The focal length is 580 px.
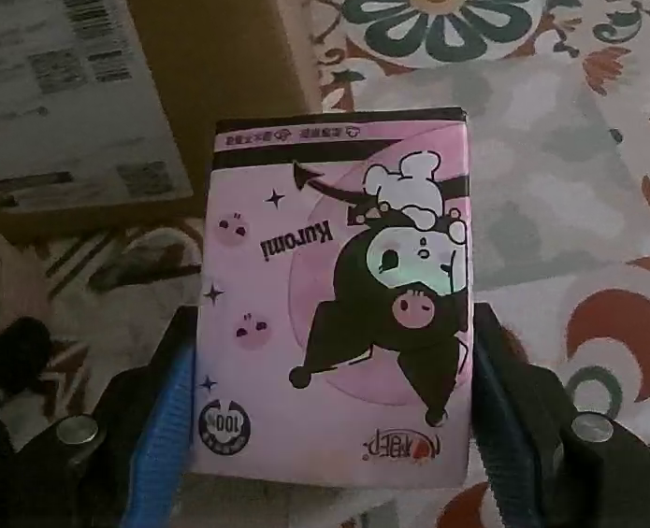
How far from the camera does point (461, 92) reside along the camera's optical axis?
20.7 cm

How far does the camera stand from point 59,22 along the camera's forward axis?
0.401 feet

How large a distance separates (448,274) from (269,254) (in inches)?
1.29

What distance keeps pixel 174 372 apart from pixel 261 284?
0.023 metres

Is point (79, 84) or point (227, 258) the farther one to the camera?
point (79, 84)

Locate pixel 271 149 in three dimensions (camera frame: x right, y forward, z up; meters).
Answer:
(-0.011, 0.112, 0.022)

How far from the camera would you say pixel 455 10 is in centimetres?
23.3

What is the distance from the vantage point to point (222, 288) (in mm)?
108

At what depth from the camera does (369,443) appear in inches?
3.79

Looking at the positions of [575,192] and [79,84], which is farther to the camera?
[575,192]

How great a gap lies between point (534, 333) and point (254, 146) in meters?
0.096

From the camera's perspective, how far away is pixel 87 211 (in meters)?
0.188

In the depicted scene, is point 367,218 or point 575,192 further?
point 575,192

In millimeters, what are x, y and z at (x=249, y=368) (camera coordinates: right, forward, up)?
(-14, 103, -19)

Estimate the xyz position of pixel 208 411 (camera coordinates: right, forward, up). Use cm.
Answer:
(-2.1, 10.3, -2.8)

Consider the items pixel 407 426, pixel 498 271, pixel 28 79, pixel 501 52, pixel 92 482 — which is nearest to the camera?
pixel 92 482

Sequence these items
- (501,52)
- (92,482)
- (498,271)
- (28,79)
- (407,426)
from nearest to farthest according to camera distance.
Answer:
1. (92,482)
2. (407,426)
3. (28,79)
4. (498,271)
5. (501,52)

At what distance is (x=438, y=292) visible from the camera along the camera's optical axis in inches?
3.93

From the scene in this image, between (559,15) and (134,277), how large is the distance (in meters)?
0.205

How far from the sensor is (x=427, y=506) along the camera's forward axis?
0.138m

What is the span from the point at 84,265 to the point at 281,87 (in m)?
0.104

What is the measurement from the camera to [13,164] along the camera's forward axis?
16.4 centimetres
